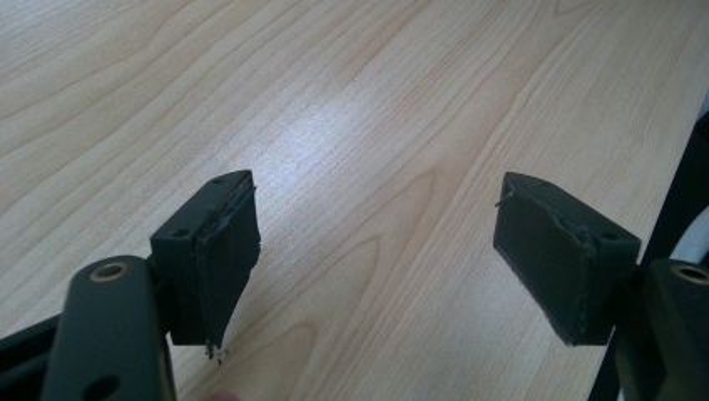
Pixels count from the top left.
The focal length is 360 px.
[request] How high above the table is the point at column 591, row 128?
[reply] Around 0 mm
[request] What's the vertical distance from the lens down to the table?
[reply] Around 132 mm
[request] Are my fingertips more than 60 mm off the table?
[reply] No
